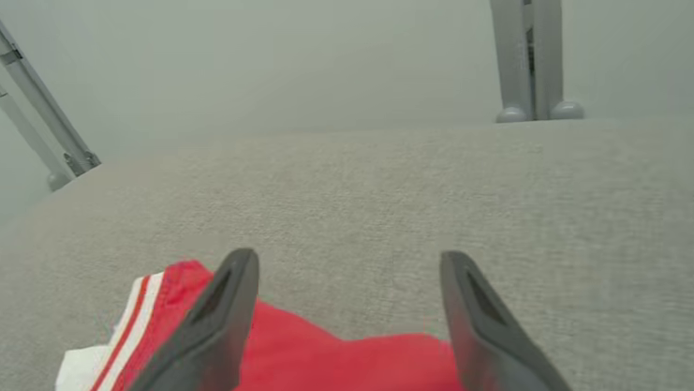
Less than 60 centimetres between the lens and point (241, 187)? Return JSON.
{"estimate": true}
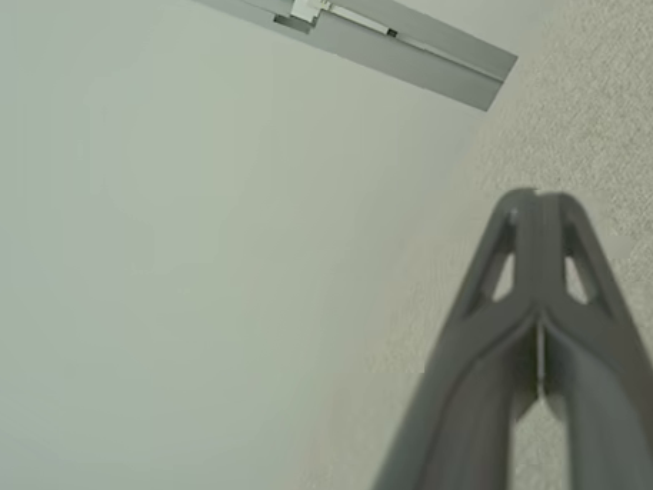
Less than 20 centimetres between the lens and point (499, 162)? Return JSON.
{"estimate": false}
